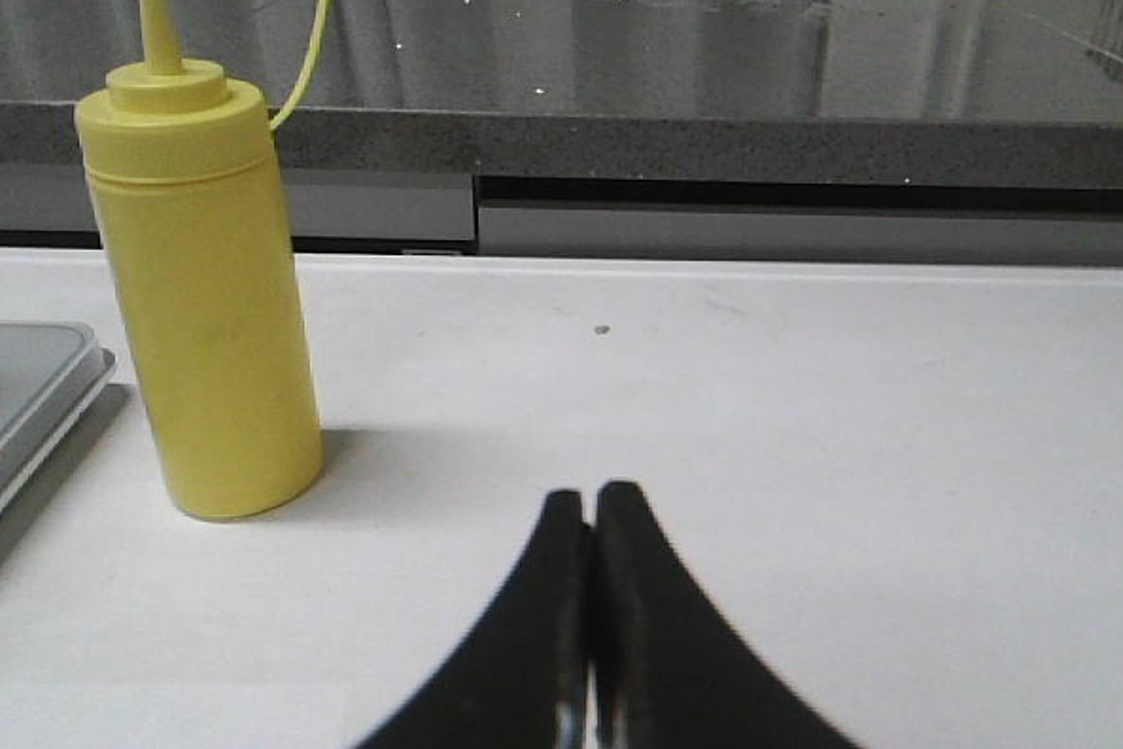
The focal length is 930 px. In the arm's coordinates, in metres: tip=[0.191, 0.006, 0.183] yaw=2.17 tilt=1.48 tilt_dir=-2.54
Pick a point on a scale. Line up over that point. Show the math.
Scale: at (29, 392)
Spot straight below the gripper: below the picture
Gap right in the picture ≈ -0.241 m
Gap up in the picture ≈ 0.240 m
Picture right, in the arm's axes = (cos(yaw), sin(yaw)) = (cos(2.17), sin(2.17)) = (-0.564, 0.826)
Picture up, in the arm's axes = (-sin(yaw), cos(yaw)) = (-0.826, -0.564)
Move = gap right * picture right + gap up * picture up = -0.241 * (-0.564, 0.826) + 0.240 * (-0.826, -0.564) = (-0.062, -0.334) m
Goal = tip + move = (0.191, 0.006) + (-0.062, -0.334) = (0.129, -0.328) m
Distance to move = sqrt((-0.062)^2 + (-0.334)^2) = 0.340 m
Lined up before moving (within 0.02 m)? 0.340 >= 0.02, so no
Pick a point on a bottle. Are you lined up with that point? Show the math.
Bottle: at (203, 305)
Spot straight below the gripper: below the picture
Gap right in the picture ≈ -0.143 m
Gap up in the picture ≈ 0.203 m
Picture right, in the arm's axes = (cos(yaw), sin(yaw)) = (cos(2.17), sin(2.17)) = (-0.564, 0.826)
Picture up, in the arm's axes = (-sin(yaw), cos(yaw)) = (-0.826, -0.564)
Move = gap right * picture right + gap up * picture up = -0.143 * (-0.564, 0.826) + 0.203 * (-0.826, -0.564) = (-0.087, -0.233) m
Goal = tip + move = (0.191, 0.006) + (-0.087, -0.233) = (0.104, -0.227) m
Distance to move = sqrt((-0.087)^2 + (-0.233)^2) = 0.249 m
Lined up (within 0.02 m)? 0.249 >= 0.02, so no
